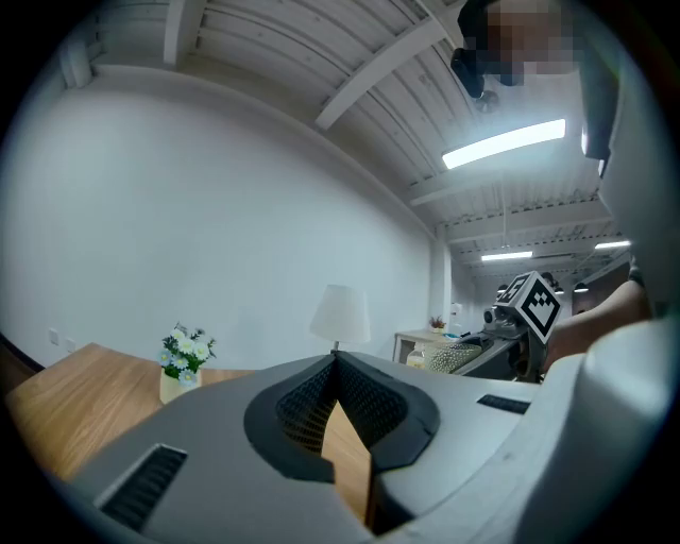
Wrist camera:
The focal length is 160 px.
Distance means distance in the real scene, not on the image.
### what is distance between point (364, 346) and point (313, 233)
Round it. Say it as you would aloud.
Four feet

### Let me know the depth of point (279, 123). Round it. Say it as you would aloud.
Three feet

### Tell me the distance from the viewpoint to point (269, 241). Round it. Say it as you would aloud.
Three feet

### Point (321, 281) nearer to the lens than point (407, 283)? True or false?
True

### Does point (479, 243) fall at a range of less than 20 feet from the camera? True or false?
True

